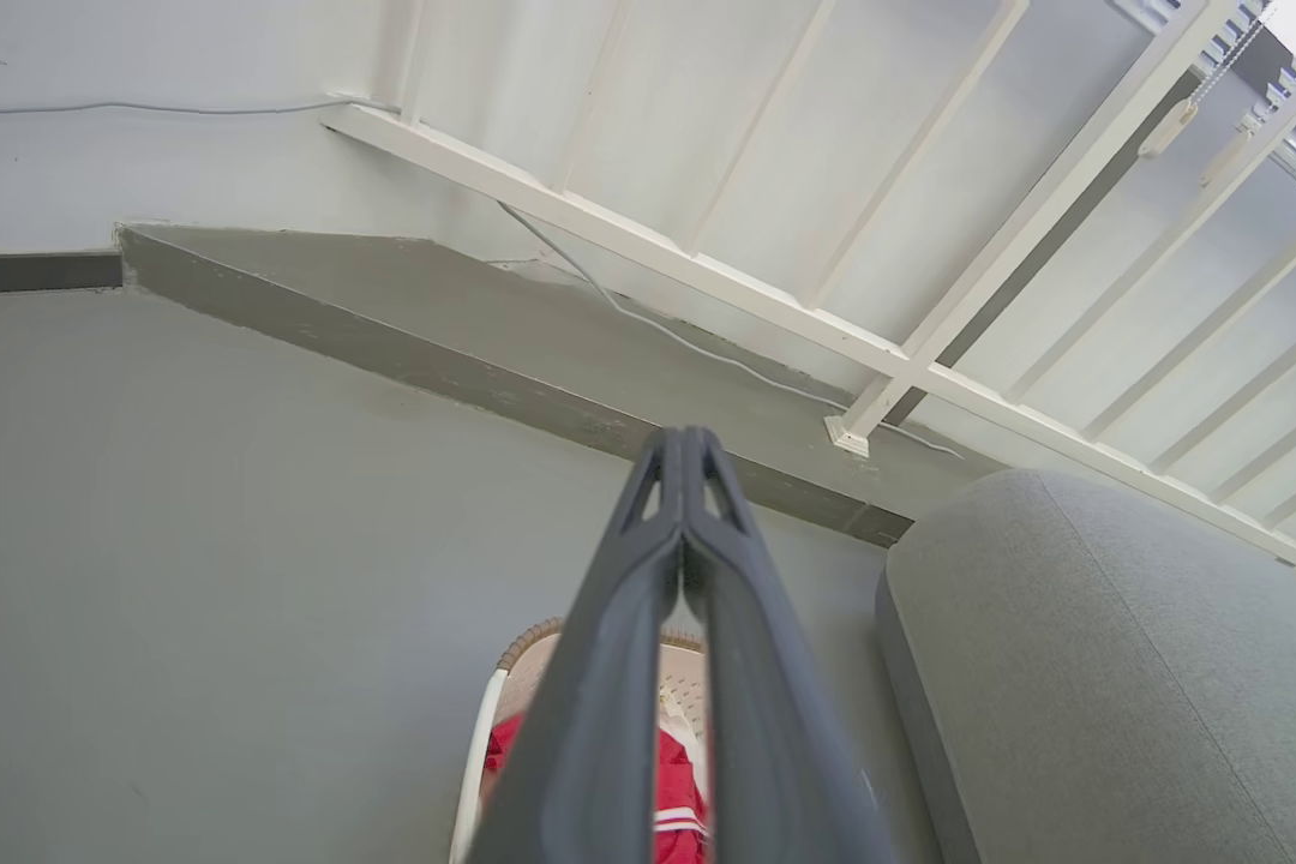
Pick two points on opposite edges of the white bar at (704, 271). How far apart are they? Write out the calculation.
Physical size: about 83.4 cm
Opposite edges: (336, 108), (908, 362)
Apparent size = sqrt((908 - 336)^2 + (362 - 108)^2) = 626 px
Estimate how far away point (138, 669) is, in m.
0.415
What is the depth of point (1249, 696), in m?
0.418
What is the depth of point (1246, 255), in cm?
88.0
